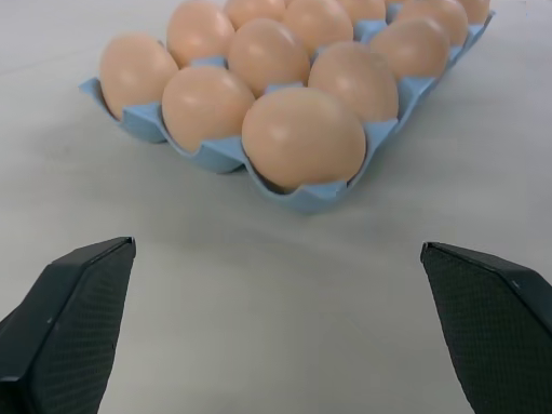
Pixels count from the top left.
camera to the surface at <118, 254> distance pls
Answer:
3.4in
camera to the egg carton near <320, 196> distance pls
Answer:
6.8in
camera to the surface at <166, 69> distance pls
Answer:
8.3in
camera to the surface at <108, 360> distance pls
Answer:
3.1in
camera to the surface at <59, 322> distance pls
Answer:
2.4in
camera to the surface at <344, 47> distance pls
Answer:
8.1in
